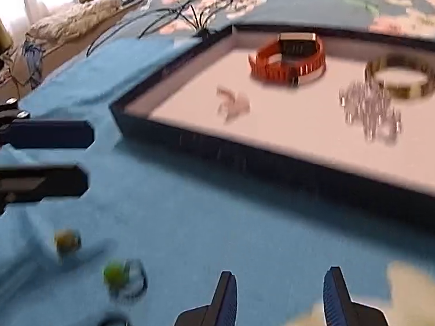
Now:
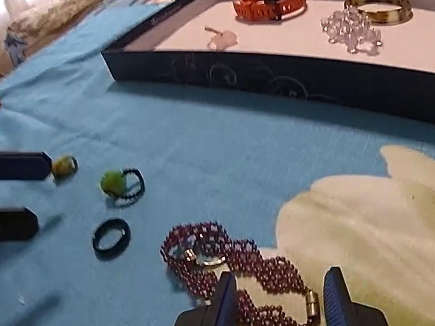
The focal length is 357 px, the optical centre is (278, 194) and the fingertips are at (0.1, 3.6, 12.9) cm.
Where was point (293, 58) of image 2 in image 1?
[306, 163]
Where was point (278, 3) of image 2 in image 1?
[296, 65]
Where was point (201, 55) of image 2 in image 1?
[209, 138]
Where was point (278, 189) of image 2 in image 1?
[280, 306]
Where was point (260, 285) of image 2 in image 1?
out of view
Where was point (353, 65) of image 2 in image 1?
[367, 180]
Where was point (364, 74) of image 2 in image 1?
[379, 187]
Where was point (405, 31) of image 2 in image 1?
[427, 112]
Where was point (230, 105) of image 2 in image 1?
[238, 192]
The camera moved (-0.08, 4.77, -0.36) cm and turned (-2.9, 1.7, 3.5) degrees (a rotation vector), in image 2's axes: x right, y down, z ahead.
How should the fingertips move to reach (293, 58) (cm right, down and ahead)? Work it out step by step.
In image 1: (306, 163)
Lens distortion: too large to triangulate
Depth by eye ≈ 19.0 cm
Right of the camera ≈ 0.9 cm
Down from the camera ≈ -7.7 cm
Offset = (right, down, depth) - fingertips = (0.9, -7.7, 19.0) - (0.1, 3.6, 12.9) = (0.8, -11.3, 6.1) cm
Between the fingers? no
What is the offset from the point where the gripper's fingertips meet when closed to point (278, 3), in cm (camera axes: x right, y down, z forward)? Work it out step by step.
In image 1: (296, 65)
Lens distortion: too large to triangulate
Depth by eye ≈ 29.2 cm
Right of the camera ≈ 0.1 cm
Down from the camera ≈ -17.4 cm
Offset = (right, down, depth) - fingertips = (0.1, -17.4, 29.2) - (0.1, 3.6, 12.9) = (0.0, -21.0, 16.3) cm
Between the fingers? no
